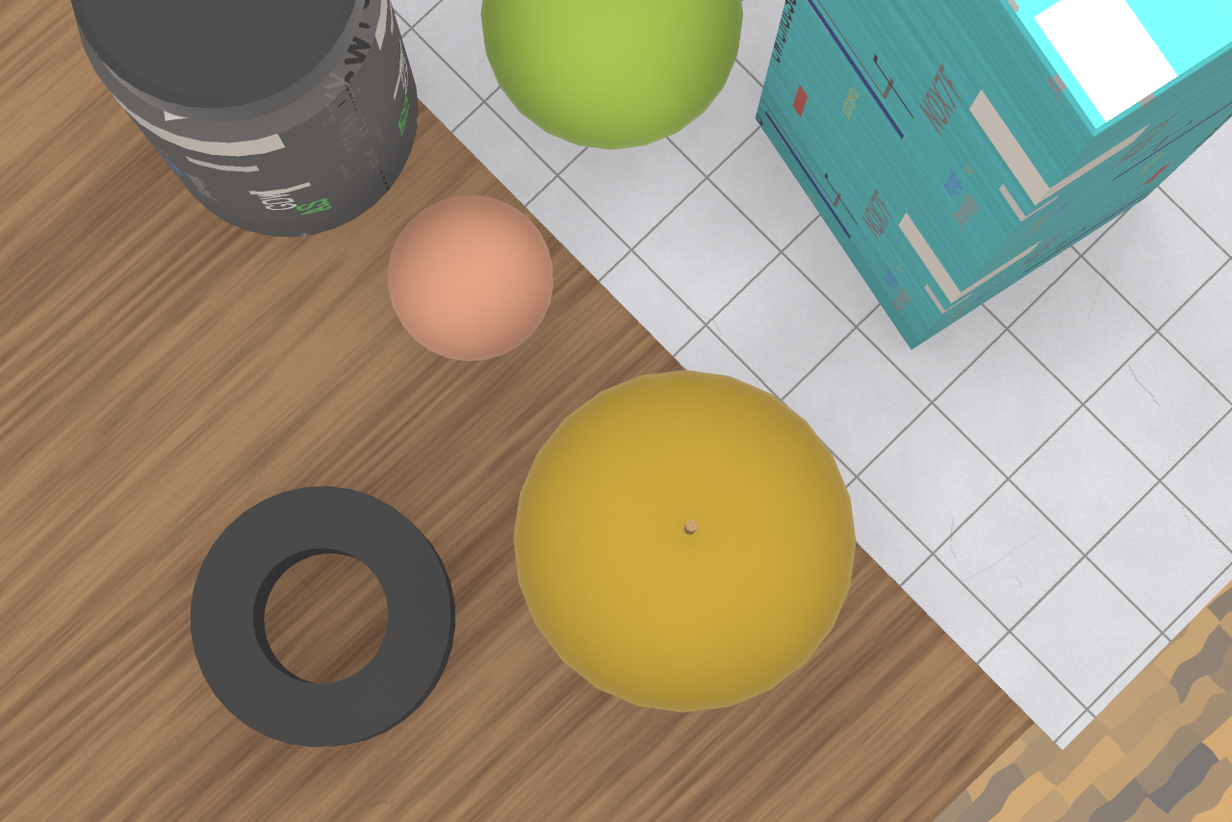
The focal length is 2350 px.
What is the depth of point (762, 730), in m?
0.572
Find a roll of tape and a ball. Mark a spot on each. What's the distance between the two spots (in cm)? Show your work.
Roll of tape: at (247, 589), depth ≈ 55.6 cm
Ball: at (471, 277), depth ≈ 54.5 cm
Difference in the image plane ≈ 9.1 cm
Depth difference = 55.6 - 54.5 = 1.1 cm
Straight-line distance = √(difference in the image plane² + depth difference²) = √(9.1² + 1.1²) = 9.2 cm
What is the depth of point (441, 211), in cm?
55.4
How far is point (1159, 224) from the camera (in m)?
0.587
